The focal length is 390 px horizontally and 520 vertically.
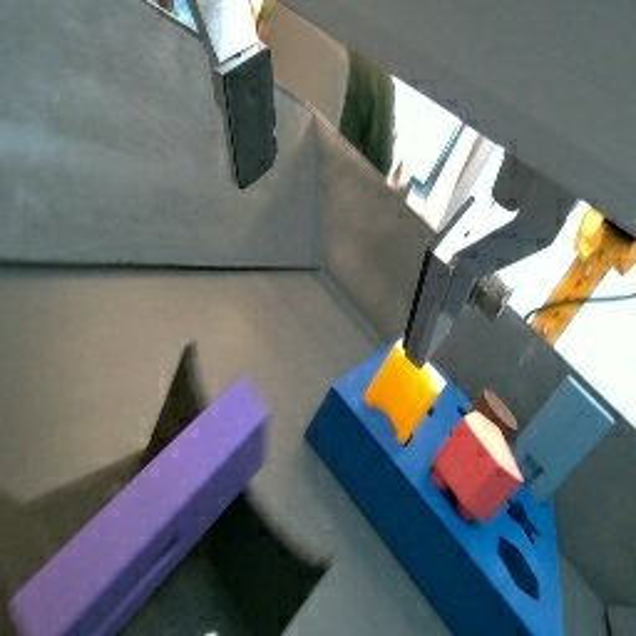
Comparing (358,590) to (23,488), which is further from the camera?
(358,590)

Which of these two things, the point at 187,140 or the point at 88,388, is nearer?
the point at 88,388

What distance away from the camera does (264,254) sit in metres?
0.529

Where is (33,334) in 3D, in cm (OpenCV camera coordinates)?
(-19.1, 0.8, 26.5)

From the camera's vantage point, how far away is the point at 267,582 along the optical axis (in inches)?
7.98

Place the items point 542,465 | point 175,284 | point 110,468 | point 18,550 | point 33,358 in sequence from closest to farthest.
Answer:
point 18,550, point 110,468, point 33,358, point 175,284, point 542,465

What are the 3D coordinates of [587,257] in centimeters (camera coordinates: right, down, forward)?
(38.1, -6.3, 52.8)

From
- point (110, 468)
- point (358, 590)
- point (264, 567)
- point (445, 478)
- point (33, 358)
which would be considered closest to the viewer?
point (264, 567)

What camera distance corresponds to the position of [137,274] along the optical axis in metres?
0.370

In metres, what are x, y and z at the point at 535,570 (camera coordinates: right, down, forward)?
(0.196, 0.165, 0.335)

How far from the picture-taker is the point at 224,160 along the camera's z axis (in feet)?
1.570

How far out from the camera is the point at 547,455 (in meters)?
0.419

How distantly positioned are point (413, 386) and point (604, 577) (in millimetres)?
354

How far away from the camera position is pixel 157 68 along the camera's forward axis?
40.5 centimetres

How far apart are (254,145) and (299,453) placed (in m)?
0.233

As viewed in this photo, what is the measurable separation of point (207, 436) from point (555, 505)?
0.515 meters

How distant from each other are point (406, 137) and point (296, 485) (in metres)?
2.265

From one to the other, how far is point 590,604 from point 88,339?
579mm

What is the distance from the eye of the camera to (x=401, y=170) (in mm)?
2268

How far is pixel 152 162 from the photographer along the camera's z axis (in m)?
0.391

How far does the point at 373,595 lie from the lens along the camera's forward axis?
0.288 m

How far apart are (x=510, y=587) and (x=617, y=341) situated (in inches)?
76.36

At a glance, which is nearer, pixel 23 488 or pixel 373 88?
pixel 23 488
